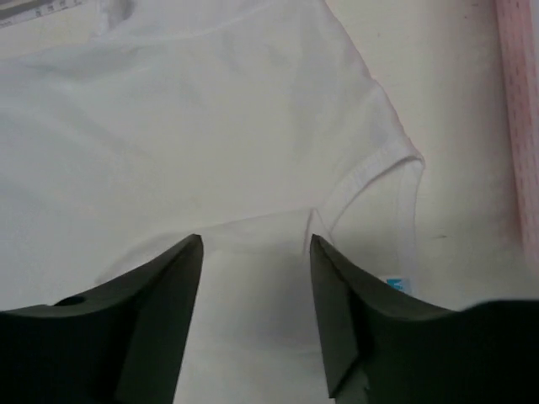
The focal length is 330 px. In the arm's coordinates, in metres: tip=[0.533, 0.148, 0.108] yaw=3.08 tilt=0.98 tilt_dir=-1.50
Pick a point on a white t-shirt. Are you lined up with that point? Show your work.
White t-shirt: pixel (232, 122)
Going straight down, the gripper lands at: (284, 239)
Gap right in the image ~ -0.038 m
Gap up in the image ~ 0.087 m
Image right, in the arm's axes = (cos(yaw), sin(yaw)) = (cos(3.08), sin(3.08)) = (-0.998, 0.062)
Image up, in the arm's axes = (-sin(yaw), cos(yaw)) = (-0.062, -0.998)
Move = gap right * image right + gap up * image up = -0.038 * (-0.998, 0.062) + 0.087 * (-0.062, -0.998) = (0.033, -0.089) m
New position = tip + move = (0.533, 0.148) + (0.033, -0.089) = (0.566, 0.059) m
Distance to move = sqrt(0.033**2 + (-0.089)**2) = 0.095 m
Lined up (within 0.02 m)? 0.095 >= 0.02, so no
